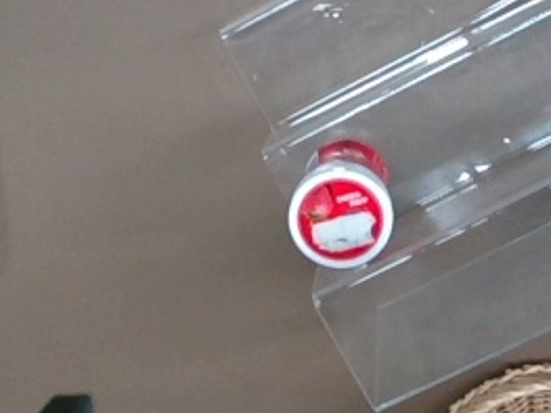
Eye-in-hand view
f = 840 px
The distance between the lens and the spot at pixel (250, 374) is 638 mm.
A straight line from the spot at pixel (346, 407) to the spot at pixel (315, 321) would be 71 mm long.
The distance from the camera to the spot at pixel (426, 252) is 567 mm.
The camera sees the spot at pixel (172, 170) at a depth of 601 mm.
The camera's distance to the spot at pixel (137, 19) comes out to 573 mm.
A string stretched from the spot at pixel (426, 252) to the spot at pixel (172, 170) would measure 186 mm.
The spot at pixel (315, 321) is at a depth of 624 mm.
Measured in 3D, the distance from the spot at pixel (250, 374) to the spot at pixel (141, 172) is 169 mm.
